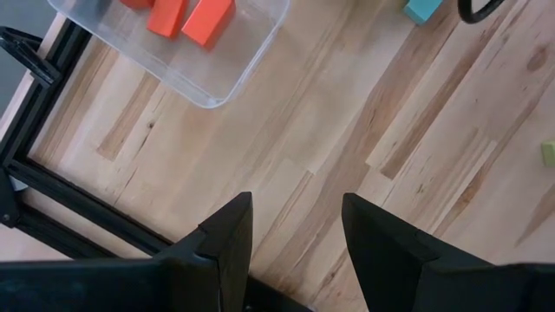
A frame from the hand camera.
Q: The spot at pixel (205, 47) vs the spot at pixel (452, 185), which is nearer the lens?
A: The spot at pixel (205, 47).
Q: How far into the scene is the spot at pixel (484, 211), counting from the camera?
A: 36.7cm.
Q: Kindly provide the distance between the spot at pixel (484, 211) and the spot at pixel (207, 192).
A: 36.3cm.
